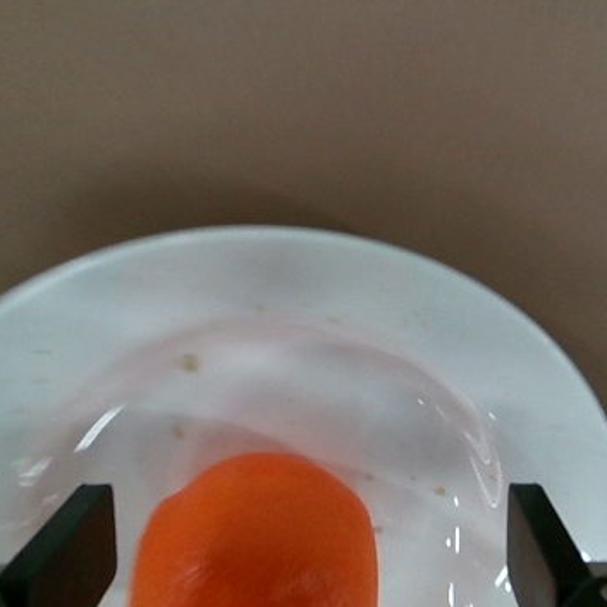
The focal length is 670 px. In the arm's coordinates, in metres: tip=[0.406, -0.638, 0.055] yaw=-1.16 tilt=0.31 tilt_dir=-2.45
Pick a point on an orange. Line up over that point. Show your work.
Orange: at (255, 557)
Spot straight below the gripper: (306, 381)
Error right in the picture: about -0.017 m
Error up in the picture: about -0.023 m
Picture right, in the arm's axes = (cos(yaw), sin(yaw)) = (cos(-1.16), sin(-1.16)) = (0.399, -0.917)
Picture up, in the arm's axes = (-sin(yaw), cos(yaw)) = (0.917, 0.399)
Move = error right * picture right + error up * picture up = -0.017 * (0.399, -0.917) + (-0.023) * (0.917, 0.399) = (-0.028, 0.006) m
New position = tip + move = (0.406, -0.638) + (-0.028, 0.006) = (0.378, -0.632) m
Length of the move = sqrt((-0.028)^2 + 0.006^2) = 0.029 m
Lined up before moving (within 0.02 m)? 0.029 >= 0.02, so no
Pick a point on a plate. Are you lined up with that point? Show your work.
Plate: at (160, 358)
Spot straight below the gripper: (306, 381)
Error right in the picture: about -0.044 m
Error up in the picture: about 0.012 m
Picture right, in the arm's axes = (cos(yaw), sin(yaw)) = (cos(-1.16), sin(-1.16)) = (0.399, -0.917)
Picture up, in the arm's axes = (-sin(yaw), cos(yaw)) = (0.917, 0.399)
Move = error right * picture right + error up * picture up = -0.044 * (0.399, -0.917) + 0.012 * (0.917, 0.399) = (-0.007, 0.045) m
New position = tip + move = (0.406, -0.638) + (-0.007, 0.045) = (0.399, -0.593) m
Length of the move = sqrt((-0.007)^2 + 0.045^2) = 0.046 m
Lined up (within 0.02 m)? 0.046 >= 0.02, so no
